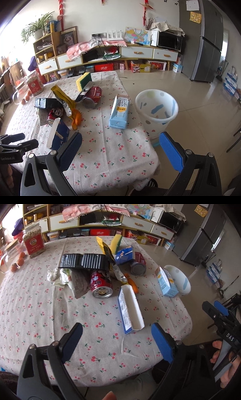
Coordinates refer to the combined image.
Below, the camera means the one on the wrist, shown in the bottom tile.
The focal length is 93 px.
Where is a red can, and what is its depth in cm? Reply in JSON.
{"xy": [101, 284], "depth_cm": 19.4}
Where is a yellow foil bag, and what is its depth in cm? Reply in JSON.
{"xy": [111, 263], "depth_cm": 22.4}
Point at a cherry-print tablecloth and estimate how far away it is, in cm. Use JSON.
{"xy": [37, 312], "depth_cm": 16.7}
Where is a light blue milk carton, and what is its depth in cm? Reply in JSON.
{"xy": [166, 282], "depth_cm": 26.8}
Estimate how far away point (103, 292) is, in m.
0.215
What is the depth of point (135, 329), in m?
0.146
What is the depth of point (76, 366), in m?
0.134
